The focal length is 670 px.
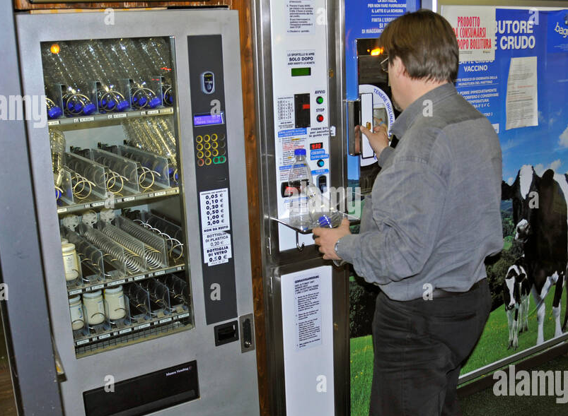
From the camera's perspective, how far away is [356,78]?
345 centimetres

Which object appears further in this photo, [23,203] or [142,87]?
[142,87]

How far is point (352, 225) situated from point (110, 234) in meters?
1.30

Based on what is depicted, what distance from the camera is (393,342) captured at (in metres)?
2.53

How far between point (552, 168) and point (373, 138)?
1.77m

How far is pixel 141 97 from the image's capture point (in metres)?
2.88

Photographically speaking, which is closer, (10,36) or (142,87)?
(10,36)

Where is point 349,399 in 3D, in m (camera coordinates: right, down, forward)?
(0.36, 1.07, 3.70)

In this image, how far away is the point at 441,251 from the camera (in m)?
2.44

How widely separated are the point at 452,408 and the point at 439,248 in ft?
2.58

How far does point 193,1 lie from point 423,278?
154 cm

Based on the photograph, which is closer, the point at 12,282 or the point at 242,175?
the point at 12,282

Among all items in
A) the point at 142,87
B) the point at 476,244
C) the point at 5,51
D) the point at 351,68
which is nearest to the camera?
the point at 5,51

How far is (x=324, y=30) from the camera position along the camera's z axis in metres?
3.27

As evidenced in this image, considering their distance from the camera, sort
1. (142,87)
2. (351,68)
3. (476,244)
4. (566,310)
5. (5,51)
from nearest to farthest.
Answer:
(5,51) < (476,244) < (142,87) < (351,68) < (566,310)

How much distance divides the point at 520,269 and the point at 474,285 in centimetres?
201

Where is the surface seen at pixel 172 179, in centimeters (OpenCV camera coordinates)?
(-49, -12, 300)

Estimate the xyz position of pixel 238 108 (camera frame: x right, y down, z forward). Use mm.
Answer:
(-203, -443, 3023)

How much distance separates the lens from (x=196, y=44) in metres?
2.86

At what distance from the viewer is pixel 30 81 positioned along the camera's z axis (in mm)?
2464

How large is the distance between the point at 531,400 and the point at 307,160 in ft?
7.49

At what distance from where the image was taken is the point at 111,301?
3.01 meters

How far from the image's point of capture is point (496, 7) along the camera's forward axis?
12.8 ft
